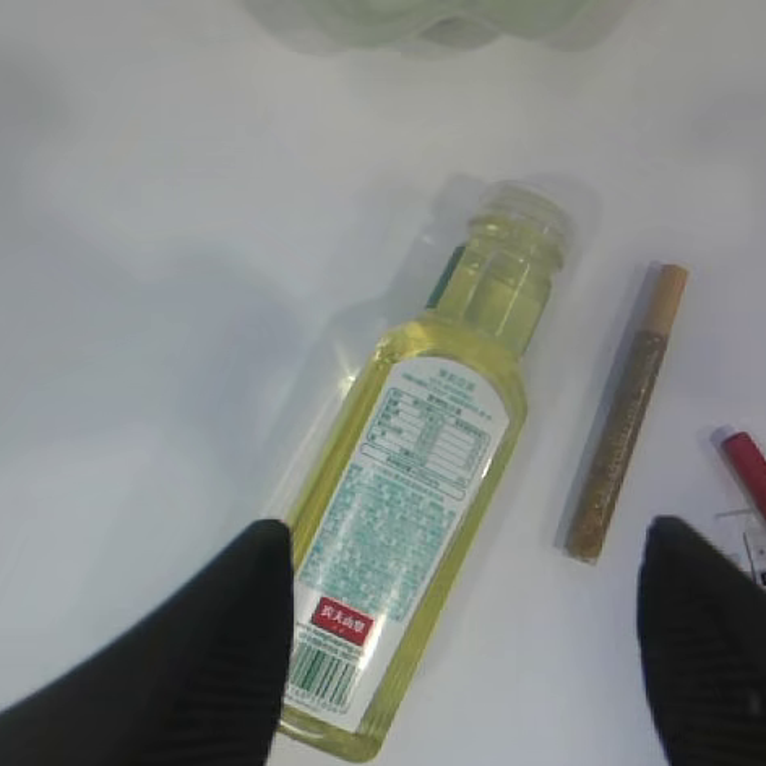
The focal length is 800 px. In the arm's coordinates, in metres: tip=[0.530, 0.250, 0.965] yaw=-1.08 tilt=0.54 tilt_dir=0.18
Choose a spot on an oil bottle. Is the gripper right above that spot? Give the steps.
Oil bottle: pixel (422, 520)
Spot straight below the gripper: (384, 522)
Gap right in the picture: about 0.013 m
Gap up in the picture: about 0.000 m
Picture right, in the arm's axes = (cos(yaw), sin(yaw)) = (cos(-1.08), sin(-1.08)) = (0.471, -0.882)
Picture up, in the arm's axes = (-sin(yaw), cos(yaw)) = (0.882, 0.471)
Move = gap right * picture right + gap up * picture up = 0.013 * (0.471, -0.882) + 0.000 * (0.882, 0.471) = (0.006, -0.011) m
New position = tip + move = (0.530, 0.250) + (0.006, -0.011) = (0.536, 0.239) m
Length of the move = sqrt(0.006^2 + (-0.011)^2) = 0.013 m
Lined up (within 0.02 m)? 0.013 < 0.02, so yes
